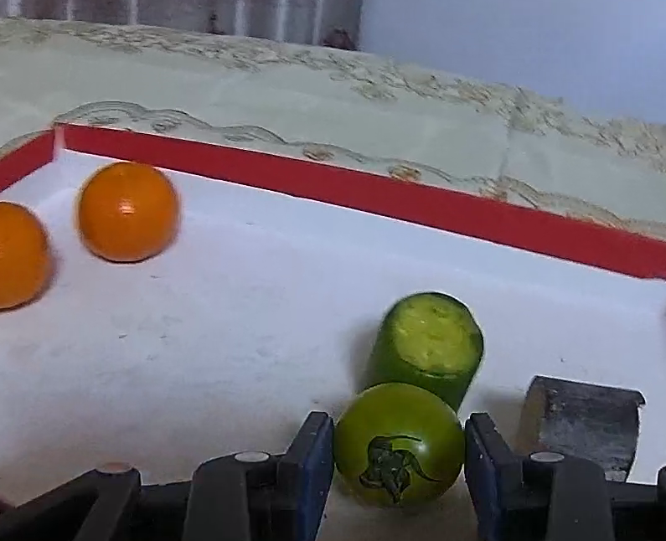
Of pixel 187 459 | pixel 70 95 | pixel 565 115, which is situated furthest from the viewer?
pixel 565 115

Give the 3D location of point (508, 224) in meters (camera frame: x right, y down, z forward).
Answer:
(0.074, -0.019, 0.256)

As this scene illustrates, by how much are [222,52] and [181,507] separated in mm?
508

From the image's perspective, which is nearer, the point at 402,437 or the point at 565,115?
the point at 402,437

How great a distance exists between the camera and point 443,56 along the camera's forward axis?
1159 mm

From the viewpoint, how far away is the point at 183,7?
973 millimetres

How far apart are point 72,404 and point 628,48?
3.347 feet

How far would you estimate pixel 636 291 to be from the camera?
25.0cm

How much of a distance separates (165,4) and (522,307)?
0.903 meters

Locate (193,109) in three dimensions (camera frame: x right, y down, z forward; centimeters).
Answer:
(-9.7, -11.0, 41.5)

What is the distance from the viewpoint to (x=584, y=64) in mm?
984

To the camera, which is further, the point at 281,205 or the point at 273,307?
the point at 281,205

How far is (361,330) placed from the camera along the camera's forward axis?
230 mm

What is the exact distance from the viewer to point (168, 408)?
7.52 inches

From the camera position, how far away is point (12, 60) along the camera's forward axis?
0.494 m

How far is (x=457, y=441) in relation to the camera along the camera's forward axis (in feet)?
0.453

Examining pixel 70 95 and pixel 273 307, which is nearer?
pixel 273 307

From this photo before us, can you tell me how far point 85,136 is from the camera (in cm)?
28.9

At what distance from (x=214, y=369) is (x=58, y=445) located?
0.194ft

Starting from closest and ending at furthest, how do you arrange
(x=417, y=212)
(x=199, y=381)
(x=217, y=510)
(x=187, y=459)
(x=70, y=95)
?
(x=217, y=510) < (x=187, y=459) < (x=199, y=381) < (x=417, y=212) < (x=70, y=95)

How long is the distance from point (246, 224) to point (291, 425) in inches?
4.56

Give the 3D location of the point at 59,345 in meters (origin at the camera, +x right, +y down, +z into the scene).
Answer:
(-0.097, 0.026, 0.207)
